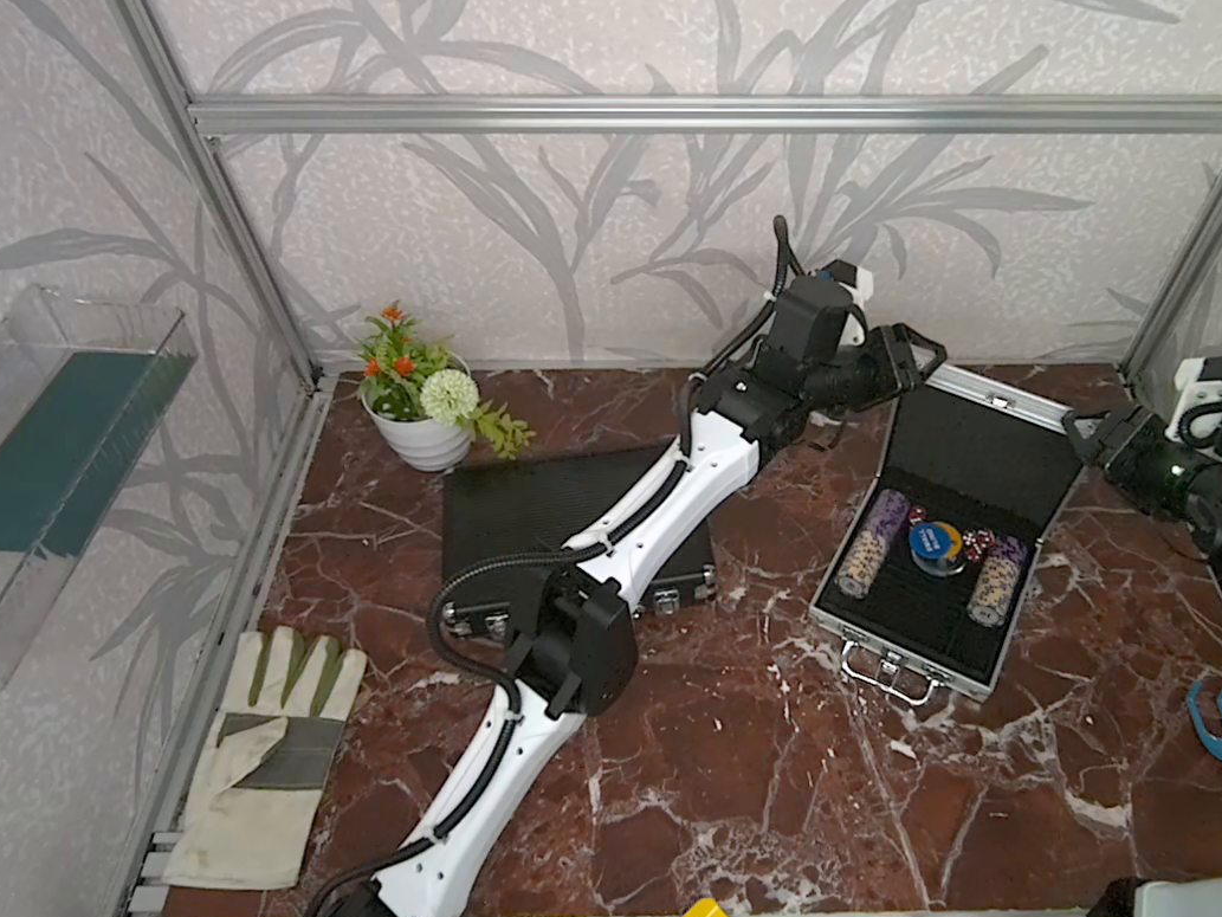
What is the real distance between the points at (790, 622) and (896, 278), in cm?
49.1
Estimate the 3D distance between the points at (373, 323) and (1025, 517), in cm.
79.1
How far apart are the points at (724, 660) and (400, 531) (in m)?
0.426
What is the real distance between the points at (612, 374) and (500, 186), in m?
0.304
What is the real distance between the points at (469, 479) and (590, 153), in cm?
42.2
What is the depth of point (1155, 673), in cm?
94.3
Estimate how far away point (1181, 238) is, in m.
1.111
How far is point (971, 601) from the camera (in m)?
0.965
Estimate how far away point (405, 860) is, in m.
0.663
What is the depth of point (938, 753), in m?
0.890
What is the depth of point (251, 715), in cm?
90.3
